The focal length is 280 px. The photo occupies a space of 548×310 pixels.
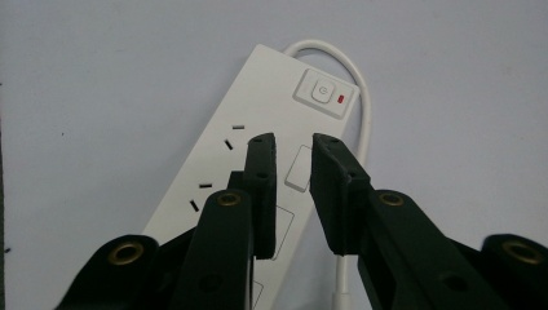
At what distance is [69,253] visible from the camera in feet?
0.573

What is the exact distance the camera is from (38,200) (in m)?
0.183

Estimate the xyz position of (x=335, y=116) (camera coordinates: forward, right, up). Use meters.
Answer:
(0.193, 0.043, 0.026)

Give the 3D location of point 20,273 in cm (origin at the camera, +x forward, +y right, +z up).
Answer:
(16.9, -15.3, -7.2)

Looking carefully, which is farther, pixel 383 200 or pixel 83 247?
pixel 83 247

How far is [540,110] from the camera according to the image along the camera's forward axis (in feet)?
0.781

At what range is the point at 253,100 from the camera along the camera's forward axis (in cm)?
19.4

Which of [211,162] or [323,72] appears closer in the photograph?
[211,162]

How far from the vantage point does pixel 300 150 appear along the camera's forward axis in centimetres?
18.3

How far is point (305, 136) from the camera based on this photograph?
0.188m

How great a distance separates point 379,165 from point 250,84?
0.371ft

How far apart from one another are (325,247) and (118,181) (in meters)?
0.148

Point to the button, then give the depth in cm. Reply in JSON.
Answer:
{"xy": [321, 91], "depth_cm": 19.7}

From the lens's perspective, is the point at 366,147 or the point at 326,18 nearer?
the point at 366,147

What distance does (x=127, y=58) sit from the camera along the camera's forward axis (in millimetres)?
224

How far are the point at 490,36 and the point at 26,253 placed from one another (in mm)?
407

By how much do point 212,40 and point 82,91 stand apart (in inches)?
4.28

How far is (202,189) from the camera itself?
17.1 centimetres
